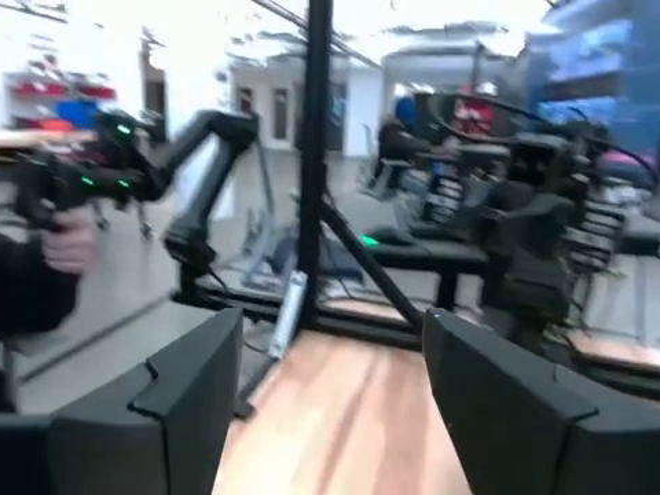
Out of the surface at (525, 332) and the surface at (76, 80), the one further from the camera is the surface at (76, 80).
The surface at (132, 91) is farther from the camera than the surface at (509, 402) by 15.7 feet.
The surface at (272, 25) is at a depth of 14.7 feet.
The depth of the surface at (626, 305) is 10.3 feet.
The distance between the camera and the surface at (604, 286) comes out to 11.3 feet.
